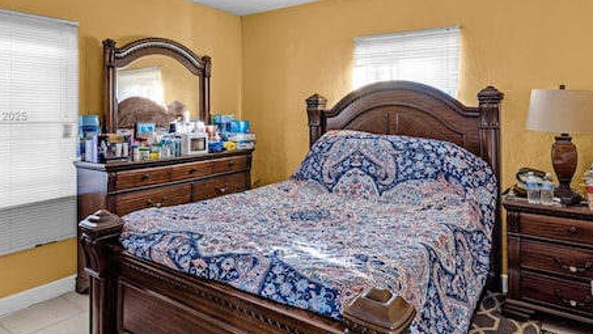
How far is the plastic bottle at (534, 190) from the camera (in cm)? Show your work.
Edges: (533, 174), (532, 203)
Real size ≈ 18.6 cm
Size in pixels = √((533 - 532)² + (203 - 174)²) = 29 px
Focal length ≈ 410 px
Distance from the camera = focal length × real size / size in pixels = 410 × 18.6 / 29 = 263.0 cm
